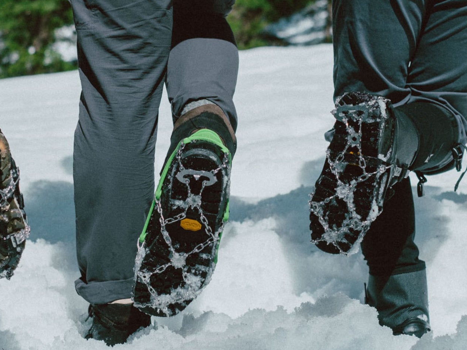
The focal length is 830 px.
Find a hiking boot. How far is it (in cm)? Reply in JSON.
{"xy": [185, 215], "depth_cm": 111.5}
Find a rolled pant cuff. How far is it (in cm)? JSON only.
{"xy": [104, 290], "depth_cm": 127.7}
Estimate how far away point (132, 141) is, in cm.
127.2
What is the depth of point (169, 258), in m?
1.138
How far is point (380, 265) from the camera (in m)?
1.373
